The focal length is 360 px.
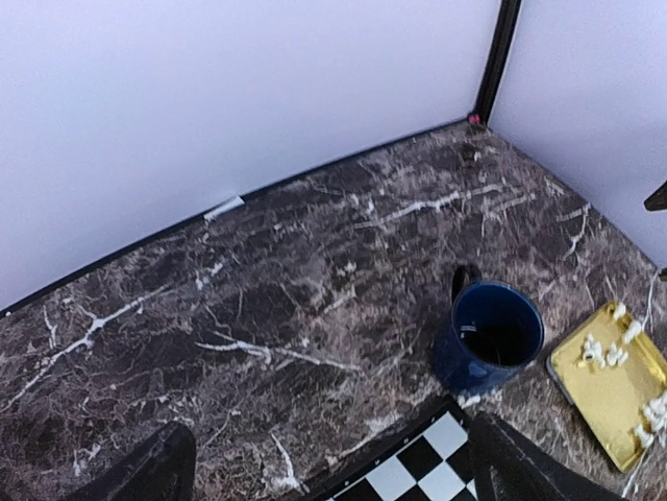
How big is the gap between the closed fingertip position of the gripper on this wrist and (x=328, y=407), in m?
0.24

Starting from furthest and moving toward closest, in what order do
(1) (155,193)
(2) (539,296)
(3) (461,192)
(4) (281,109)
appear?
(3) (461,192), (4) (281,109), (1) (155,193), (2) (539,296)

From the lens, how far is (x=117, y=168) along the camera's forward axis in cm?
37.4

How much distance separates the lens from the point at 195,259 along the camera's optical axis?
16.55 inches

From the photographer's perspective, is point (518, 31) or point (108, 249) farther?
point (518, 31)

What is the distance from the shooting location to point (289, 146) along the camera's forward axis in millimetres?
509

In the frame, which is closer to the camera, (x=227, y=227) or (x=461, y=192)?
(x=227, y=227)

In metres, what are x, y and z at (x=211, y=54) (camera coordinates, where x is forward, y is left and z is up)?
(0.352, 0.129, 0.224)

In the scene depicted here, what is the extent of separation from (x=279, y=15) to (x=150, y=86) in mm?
172

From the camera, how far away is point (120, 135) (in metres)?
0.35

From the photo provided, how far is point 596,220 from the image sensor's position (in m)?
0.49

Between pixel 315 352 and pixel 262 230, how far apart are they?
0.590 ft

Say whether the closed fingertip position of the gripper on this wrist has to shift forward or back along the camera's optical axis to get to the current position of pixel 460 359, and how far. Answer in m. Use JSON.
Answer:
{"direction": "forward", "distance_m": 0.181}

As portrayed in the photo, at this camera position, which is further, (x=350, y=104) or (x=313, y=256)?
(x=350, y=104)

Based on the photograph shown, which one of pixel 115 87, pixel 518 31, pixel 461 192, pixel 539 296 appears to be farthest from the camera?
pixel 518 31

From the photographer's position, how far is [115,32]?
0.890 ft

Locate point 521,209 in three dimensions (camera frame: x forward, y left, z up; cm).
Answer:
(49.7, -30.6, 6.6)

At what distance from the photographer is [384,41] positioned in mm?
466

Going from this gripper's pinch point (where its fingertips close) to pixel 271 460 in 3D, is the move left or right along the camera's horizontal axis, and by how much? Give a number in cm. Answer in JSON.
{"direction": "left", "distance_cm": 5.0}

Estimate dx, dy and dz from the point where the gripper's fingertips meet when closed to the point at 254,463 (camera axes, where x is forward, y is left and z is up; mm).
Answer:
(183, 64, -133)

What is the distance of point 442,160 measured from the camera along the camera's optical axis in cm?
56.6

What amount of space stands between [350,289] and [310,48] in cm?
31.1

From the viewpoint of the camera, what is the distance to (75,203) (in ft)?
1.20

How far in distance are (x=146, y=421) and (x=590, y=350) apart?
0.49 meters

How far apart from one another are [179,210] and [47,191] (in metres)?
0.19

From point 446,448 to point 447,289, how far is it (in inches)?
7.35

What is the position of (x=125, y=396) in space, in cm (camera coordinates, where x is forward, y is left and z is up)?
(30.6, 20.3, -14.6)
